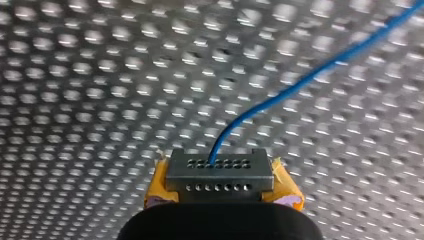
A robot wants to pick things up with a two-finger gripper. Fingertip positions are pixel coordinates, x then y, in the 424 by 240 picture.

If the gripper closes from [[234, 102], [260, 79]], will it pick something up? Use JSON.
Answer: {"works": true}

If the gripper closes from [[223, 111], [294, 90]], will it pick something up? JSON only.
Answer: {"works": true}

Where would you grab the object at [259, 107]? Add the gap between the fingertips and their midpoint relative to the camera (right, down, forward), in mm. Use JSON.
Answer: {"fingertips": [[252, 64], [264, 125]], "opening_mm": 45, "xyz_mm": [28, -20, 188]}

